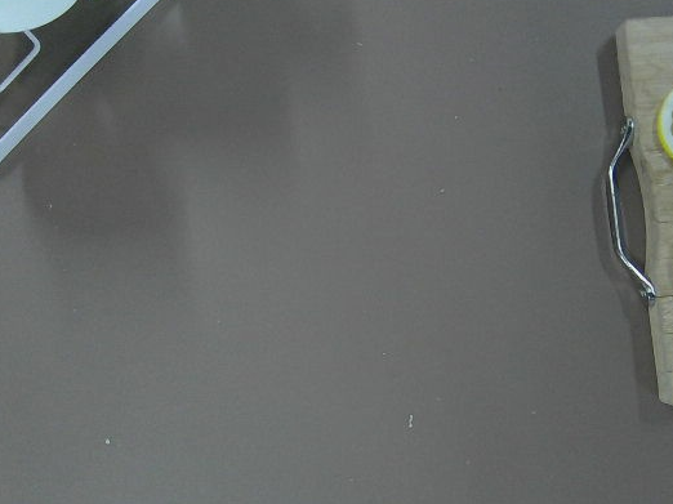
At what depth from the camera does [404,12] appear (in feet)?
1.296

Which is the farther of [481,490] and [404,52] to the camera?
[404,52]

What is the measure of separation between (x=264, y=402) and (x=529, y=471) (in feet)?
0.551

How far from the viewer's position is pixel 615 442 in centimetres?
35.8

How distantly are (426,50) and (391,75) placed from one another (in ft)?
0.091

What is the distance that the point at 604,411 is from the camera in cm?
36.0

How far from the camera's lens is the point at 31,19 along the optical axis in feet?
1.029

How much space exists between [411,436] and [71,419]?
212 mm

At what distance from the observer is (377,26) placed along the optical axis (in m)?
0.395

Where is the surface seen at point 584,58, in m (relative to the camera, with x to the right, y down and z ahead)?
(0.160, -0.125, 0.385)

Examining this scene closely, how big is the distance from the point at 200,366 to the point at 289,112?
17.1 centimetres

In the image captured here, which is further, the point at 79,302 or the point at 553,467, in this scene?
the point at 79,302

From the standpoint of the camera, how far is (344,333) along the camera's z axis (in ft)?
1.228

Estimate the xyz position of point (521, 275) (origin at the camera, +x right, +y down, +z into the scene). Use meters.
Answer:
(0.116, 0.015, 0.372)

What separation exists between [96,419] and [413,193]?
0.244 m

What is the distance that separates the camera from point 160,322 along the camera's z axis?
0.382 meters

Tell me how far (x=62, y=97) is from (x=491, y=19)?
0.283m

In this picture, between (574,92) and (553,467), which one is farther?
(574,92)

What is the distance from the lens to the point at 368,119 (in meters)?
0.389

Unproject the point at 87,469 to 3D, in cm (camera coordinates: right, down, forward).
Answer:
(-15.4, 13.5, 37.4)

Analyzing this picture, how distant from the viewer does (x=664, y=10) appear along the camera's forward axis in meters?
0.386
